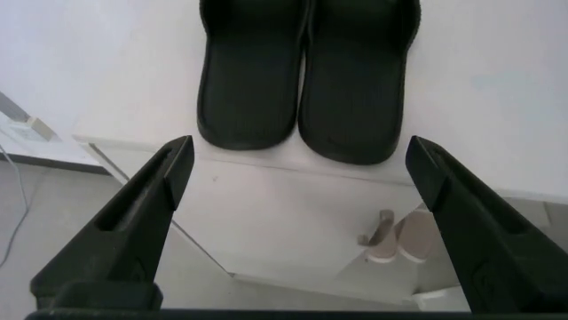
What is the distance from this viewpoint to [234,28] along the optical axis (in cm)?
33.2

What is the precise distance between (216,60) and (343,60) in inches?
5.46

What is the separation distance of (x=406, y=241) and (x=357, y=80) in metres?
0.463

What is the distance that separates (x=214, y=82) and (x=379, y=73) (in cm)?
17.3

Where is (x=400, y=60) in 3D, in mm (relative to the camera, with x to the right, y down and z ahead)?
(125, -105, 305)

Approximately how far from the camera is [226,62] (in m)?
0.316

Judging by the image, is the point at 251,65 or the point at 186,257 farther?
the point at 186,257

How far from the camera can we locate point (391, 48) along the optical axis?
31.2 centimetres

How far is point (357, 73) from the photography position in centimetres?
30.1

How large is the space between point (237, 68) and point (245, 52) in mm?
23

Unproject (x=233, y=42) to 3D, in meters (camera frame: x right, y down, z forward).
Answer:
(-0.055, -0.132, 0.326)

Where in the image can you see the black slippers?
(344,98)

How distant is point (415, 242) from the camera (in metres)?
0.626

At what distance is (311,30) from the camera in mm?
321

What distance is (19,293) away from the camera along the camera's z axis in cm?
93.5

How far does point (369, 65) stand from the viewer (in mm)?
305

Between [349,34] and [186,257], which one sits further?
[186,257]
